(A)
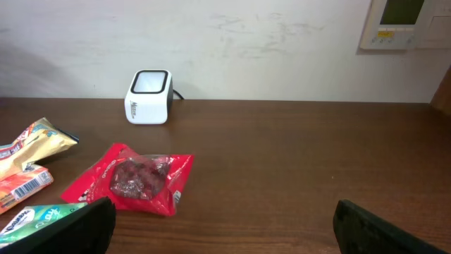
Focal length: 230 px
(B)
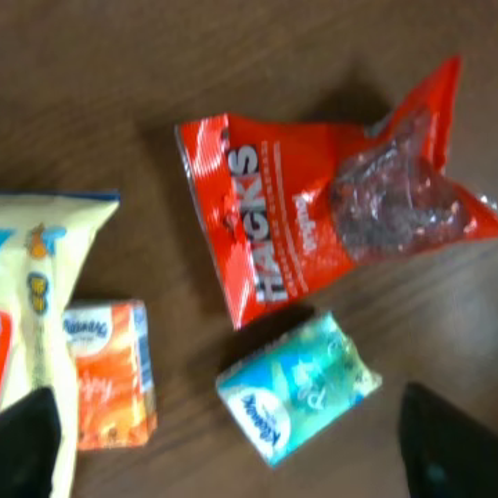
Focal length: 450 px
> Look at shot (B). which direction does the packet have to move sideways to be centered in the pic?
left
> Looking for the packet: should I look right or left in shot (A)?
left
